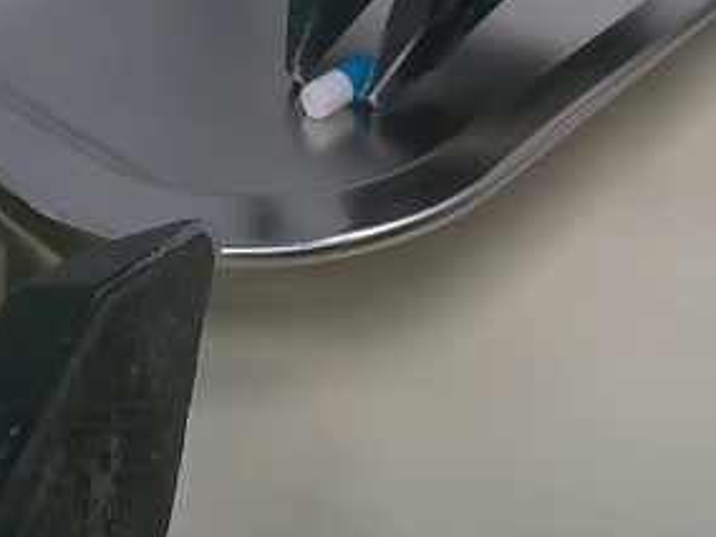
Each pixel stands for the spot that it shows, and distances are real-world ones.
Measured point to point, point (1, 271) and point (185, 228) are 2.0 inches apart.
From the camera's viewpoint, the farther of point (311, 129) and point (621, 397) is point (311, 129).
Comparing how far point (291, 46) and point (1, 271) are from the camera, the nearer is point (1, 271).
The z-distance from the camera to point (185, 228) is 3.8 inches.
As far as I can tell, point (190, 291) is 3.8 inches from the camera.
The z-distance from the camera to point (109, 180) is 5.5 inches.
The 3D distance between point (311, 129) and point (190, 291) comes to 3.7 inches.
